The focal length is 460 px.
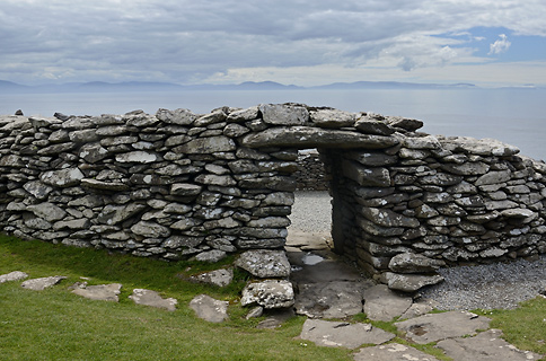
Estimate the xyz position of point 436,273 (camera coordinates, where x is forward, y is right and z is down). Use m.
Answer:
(12.03, 4.37, 2.50)

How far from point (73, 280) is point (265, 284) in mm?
4534

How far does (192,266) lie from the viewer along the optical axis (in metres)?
12.1

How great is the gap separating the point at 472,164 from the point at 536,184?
2463mm

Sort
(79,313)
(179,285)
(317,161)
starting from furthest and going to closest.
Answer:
(317,161) > (179,285) > (79,313)

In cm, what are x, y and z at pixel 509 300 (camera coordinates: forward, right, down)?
(1085, 578, 294)

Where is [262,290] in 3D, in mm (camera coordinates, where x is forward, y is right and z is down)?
(10673, -232, 2534)

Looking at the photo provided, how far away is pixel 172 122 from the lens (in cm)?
1225

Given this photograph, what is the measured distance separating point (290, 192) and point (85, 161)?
560 centimetres

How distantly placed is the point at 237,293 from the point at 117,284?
9.35 ft

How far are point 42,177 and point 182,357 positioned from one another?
7996 mm

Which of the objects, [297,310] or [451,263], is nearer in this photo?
[297,310]

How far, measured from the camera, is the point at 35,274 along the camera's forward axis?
11475 millimetres

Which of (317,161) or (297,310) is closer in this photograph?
(297,310)

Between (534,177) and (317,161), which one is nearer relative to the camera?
(534,177)

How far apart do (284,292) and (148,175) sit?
4804mm

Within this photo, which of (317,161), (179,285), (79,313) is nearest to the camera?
(79,313)

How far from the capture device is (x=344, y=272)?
1340 centimetres

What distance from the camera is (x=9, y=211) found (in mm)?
13860

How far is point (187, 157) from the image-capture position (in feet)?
40.4

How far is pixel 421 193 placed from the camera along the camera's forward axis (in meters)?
12.6

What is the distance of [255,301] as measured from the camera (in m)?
10.4

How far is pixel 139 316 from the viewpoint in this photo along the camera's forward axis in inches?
378
